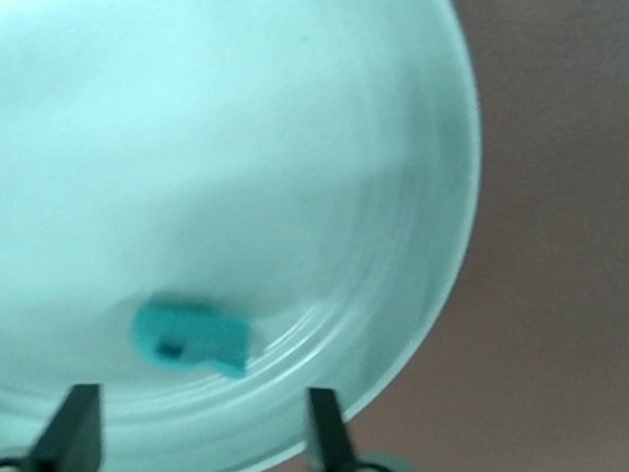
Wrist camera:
Input: Find the distance between the teal letter seen at (190, 337) and the mint plate seen at (402, 15). Give it in millimetres. Return JSON.
Output: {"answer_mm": 105}
Input: Say which is nearer to the lens: the mint plate seen at (402, 15) or the teal letter seen at (190, 337). Return JSON.
Output: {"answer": "mint plate"}
Input: In this picture, how far from the camera is the spot at pixel (431, 114) in millimetres? Return JSON.
Output: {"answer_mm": 153}
Input: Of the spot at pixel (259, 381) and the spot at pixel (491, 420), which is a longer way from the camera? Return JSON.
Output: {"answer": "spot at pixel (491, 420)"}
Input: Along the viewing direction, how far away is the spot at pixel (449, 324) in millimetres? Return JSON.
Output: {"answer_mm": 214}
